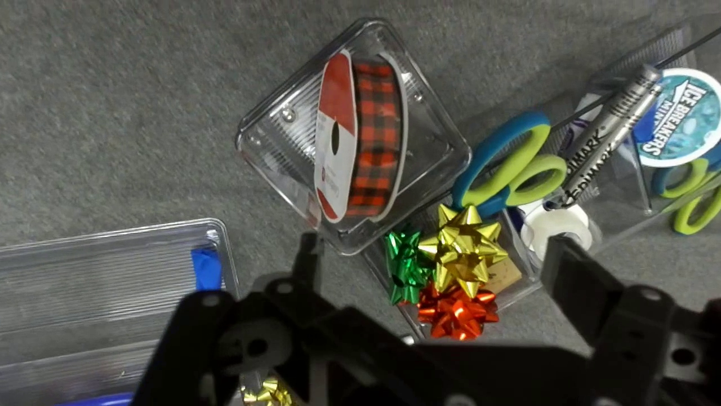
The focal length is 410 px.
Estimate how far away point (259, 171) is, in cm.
22.9
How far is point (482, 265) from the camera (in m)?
0.292
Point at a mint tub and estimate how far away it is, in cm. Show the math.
Location: (681, 115)
Opposite edges: (677, 68), (677, 165)
Size in pixels = 165 - 68 = 97 px
Actual size ≈ 7.7 cm
Depth = focal length × actual size / size in pixels = 410 × 7.7 / 97 = 32.5 cm
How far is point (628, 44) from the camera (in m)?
0.333
